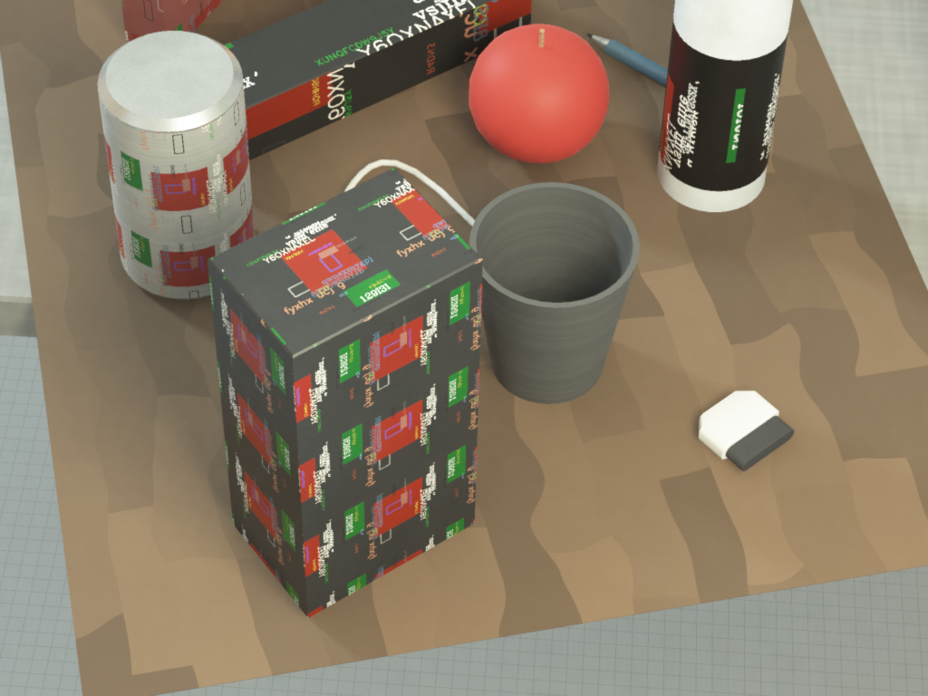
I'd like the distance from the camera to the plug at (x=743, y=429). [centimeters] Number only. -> 113.2
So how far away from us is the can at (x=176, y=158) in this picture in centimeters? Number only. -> 111.3
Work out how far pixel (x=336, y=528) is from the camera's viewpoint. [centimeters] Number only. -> 103.8
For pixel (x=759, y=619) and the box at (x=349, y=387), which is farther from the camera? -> pixel (x=759, y=619)
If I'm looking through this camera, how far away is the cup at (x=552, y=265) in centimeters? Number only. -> 116.2
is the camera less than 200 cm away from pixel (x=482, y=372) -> yes
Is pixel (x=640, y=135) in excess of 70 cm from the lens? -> yes
